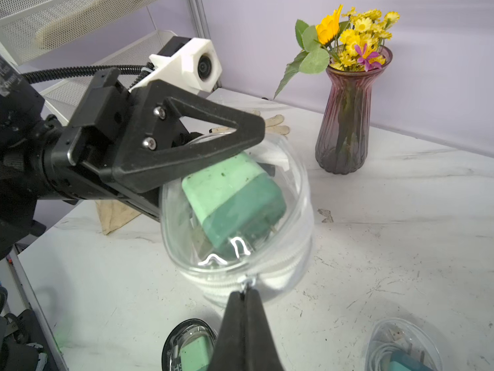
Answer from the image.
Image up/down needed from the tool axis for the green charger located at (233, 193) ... up
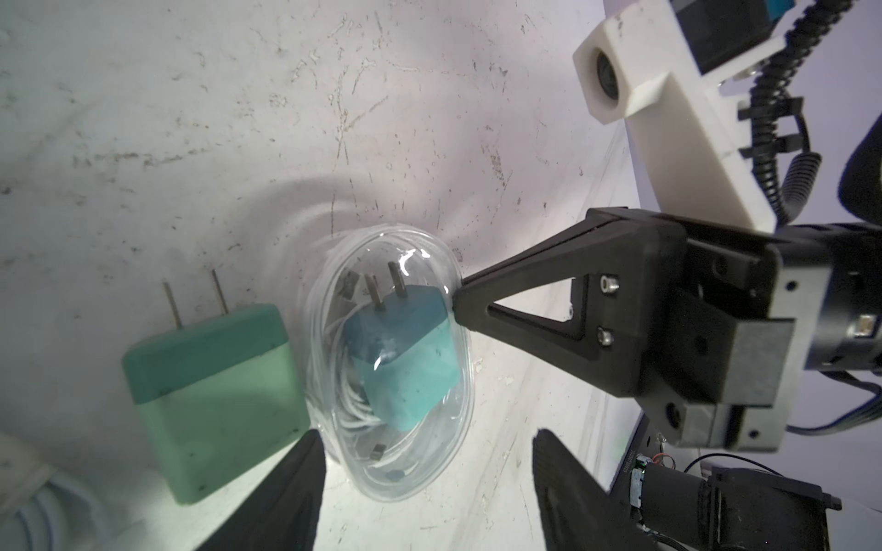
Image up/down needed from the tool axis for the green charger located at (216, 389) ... up
